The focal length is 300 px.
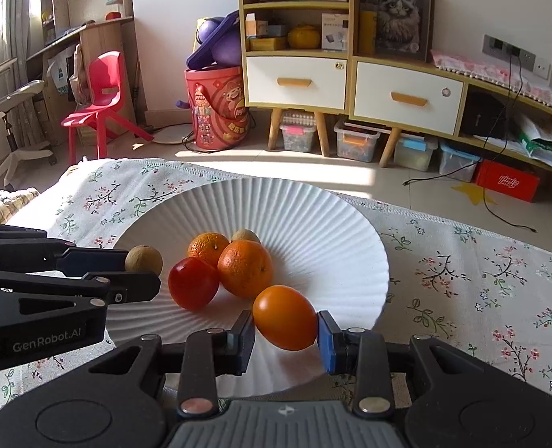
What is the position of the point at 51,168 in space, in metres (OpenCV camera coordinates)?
(-1.257, -0.341, 1.323)

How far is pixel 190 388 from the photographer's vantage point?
6.0cm

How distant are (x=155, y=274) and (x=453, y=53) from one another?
4.177 feet

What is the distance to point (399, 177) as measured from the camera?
3.322 feet

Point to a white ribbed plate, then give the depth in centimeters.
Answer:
[320, 224], 25.0 centimeters

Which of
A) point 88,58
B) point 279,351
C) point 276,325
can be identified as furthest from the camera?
point 88,58

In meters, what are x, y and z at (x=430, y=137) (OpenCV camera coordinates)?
(0.567, -0.332, 0.980)

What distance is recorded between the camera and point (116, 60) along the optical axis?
3.490 ft

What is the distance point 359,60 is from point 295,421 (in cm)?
101.3

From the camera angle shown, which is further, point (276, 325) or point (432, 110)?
point (432, 110)

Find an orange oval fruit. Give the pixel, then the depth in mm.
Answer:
[284,318], 127 mm

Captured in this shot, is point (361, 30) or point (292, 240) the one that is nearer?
point (292, 240)

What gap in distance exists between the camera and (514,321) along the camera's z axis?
0.192 m

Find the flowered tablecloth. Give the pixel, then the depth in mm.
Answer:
(490,280), 231 mm

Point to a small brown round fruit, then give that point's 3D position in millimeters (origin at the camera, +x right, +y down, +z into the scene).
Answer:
[144, 259], at (-83, 21, 177)

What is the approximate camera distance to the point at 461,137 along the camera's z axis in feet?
2.830

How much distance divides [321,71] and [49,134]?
1.785 meters

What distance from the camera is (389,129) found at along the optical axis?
1.006 meters

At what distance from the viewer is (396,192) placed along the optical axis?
94.3cm

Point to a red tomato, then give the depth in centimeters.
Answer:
[192,282], 19.0 centimeters

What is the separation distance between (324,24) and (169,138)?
87.4 cm

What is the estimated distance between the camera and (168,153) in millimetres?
1253

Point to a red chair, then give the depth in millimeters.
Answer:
(99, 94), 1228 millimeters
